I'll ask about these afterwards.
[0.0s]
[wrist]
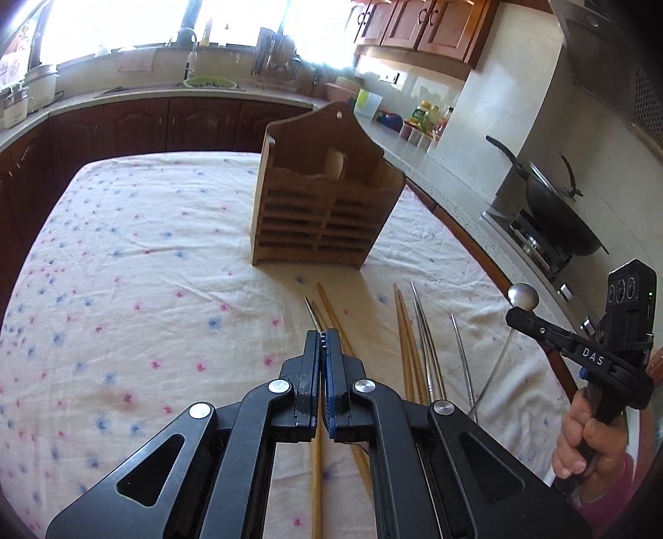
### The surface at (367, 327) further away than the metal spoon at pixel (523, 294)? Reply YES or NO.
YES

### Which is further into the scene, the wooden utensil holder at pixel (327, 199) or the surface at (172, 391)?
the wooden utensil holder at pixel (327, 199)

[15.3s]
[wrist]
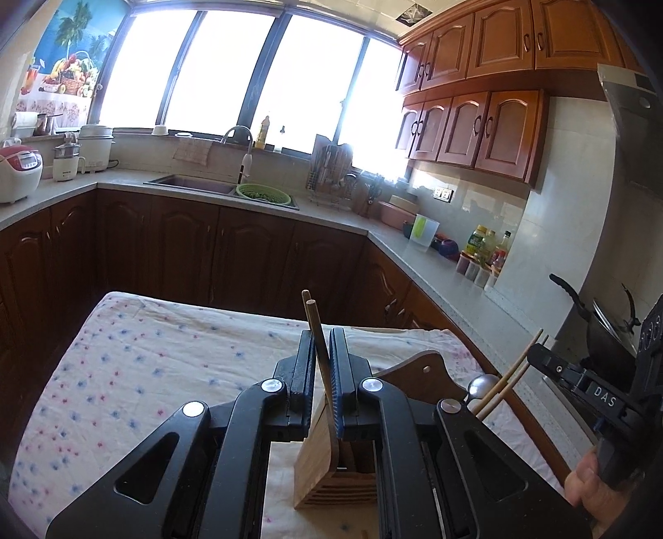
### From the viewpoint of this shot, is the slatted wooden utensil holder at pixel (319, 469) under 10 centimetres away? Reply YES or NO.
NO

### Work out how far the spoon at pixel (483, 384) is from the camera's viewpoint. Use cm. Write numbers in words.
nineteen centimetres

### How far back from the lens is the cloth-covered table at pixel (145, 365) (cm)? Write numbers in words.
twenty-eight centimetres

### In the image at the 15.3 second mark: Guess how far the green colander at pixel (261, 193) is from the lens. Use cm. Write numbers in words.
one hundred thirty-one centimetres

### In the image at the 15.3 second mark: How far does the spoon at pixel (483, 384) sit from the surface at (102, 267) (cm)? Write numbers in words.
one hundred sixty-one centimetres

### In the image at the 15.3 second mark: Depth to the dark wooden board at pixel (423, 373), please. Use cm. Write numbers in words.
eighteen centimetres

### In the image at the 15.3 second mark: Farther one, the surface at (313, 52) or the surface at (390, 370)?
the surface at (313, 52)

